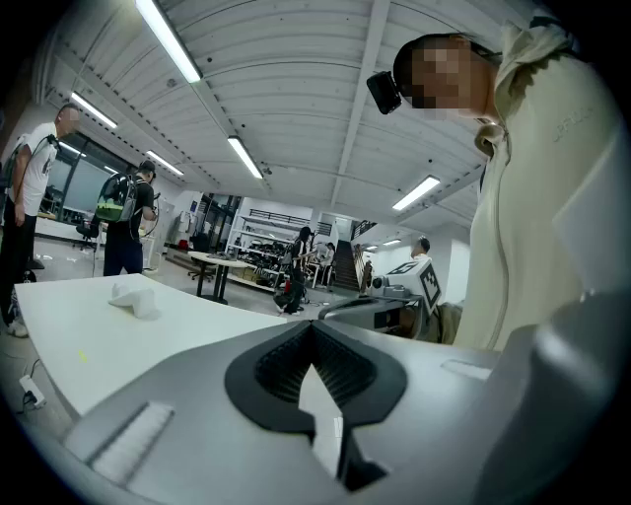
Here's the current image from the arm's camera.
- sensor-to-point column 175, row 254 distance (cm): 368
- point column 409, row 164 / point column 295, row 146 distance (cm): 191
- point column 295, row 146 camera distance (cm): 224
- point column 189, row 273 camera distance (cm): 295
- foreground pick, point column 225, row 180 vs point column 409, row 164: point column 409, row 164
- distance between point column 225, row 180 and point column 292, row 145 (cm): 301
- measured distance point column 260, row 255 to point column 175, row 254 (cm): 299
